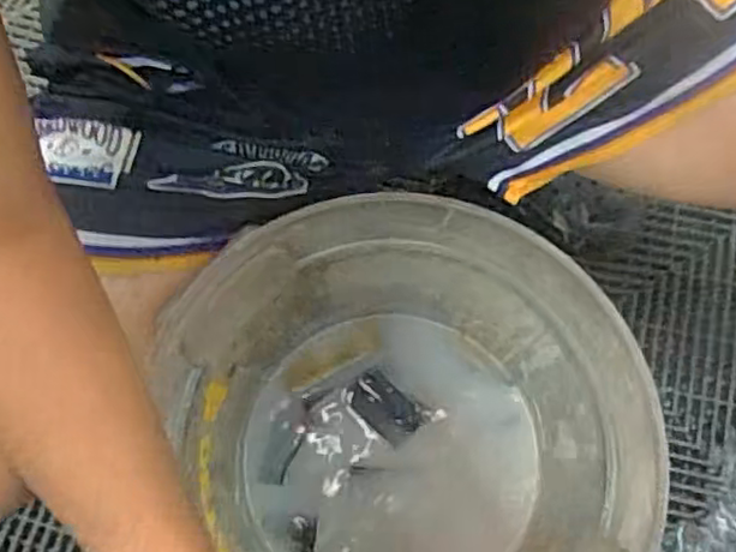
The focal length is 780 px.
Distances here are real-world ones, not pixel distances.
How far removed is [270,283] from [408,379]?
21.5 centimetres

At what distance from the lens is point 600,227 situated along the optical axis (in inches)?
29.28

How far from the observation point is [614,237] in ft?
2.449

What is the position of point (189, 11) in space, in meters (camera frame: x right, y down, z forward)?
(-0.067, -0.099, 0.295)

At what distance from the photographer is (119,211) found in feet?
1.590

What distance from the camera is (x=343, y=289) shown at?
24.88 inches

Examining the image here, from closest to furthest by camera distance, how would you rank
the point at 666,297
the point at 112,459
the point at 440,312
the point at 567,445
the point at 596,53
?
1. the point at 112,459
2. the point at 596,53
3. the point at 567,445
4. the point at 440,312
5. the point at 666,297

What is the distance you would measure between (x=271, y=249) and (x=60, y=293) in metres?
0.186

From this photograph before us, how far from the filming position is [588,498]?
0.539 m

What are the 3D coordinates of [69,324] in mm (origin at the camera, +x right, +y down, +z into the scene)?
(-129, 21, 341)

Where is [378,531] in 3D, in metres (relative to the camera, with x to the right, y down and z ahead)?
(0.009, 0.220, 0.677)

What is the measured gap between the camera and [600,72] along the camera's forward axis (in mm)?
508

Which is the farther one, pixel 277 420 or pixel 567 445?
pixel 277 420

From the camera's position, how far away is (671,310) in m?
0.775

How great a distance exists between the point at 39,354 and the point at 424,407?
43.2 cm

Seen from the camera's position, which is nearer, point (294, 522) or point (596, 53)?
point (596, 53)

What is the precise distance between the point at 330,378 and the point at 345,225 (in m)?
0.241

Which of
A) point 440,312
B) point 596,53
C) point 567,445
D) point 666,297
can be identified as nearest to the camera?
point 596,53

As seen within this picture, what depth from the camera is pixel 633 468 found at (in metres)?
0.484

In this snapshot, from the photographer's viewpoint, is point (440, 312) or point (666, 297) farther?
point (666, 297)

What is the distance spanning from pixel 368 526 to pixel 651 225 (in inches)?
15.98

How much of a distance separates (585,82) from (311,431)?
0.382m

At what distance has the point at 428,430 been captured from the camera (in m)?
0.703
